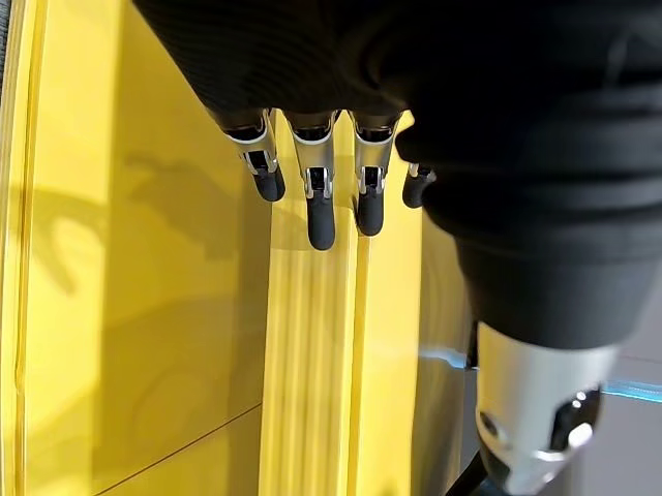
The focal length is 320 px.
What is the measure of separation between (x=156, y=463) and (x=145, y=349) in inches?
5.68

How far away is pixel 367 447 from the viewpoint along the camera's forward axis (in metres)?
0.179

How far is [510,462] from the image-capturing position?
7.7 centimetres

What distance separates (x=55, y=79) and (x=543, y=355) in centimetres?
40.2

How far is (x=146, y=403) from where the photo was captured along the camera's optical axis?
1.222ft

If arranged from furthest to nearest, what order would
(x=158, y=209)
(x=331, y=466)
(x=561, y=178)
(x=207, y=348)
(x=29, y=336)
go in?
(x=207, y=348)
(x=158, y=209)
(x=29, y=336)
(x=331, y=466)
(x=561, y=178)

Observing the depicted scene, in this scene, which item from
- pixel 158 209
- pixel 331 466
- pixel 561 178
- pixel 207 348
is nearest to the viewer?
pixel 561 178

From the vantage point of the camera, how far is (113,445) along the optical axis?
341 millimetres

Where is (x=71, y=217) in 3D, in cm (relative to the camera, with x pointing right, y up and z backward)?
(-24.5, 4.5, -29.9)

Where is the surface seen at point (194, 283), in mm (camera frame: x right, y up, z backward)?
(-188, -22, -425)

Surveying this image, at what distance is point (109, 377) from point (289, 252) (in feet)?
0.978

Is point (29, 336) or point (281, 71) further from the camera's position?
point (29, 336)

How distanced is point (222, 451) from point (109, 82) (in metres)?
0.491

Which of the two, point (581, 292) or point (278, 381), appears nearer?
point (581, 292)

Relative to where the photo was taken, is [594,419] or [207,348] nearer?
[594,419]

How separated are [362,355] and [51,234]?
0.300m

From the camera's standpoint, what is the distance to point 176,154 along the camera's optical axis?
1.291 ft

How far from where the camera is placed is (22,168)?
0.872 ft

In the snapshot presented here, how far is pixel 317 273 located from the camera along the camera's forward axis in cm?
16.1

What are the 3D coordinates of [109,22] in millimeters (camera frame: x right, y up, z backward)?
(-227, 242, -318)

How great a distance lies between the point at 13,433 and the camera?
266mm

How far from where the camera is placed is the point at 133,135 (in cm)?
34.6

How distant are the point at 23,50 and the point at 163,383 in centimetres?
34.8
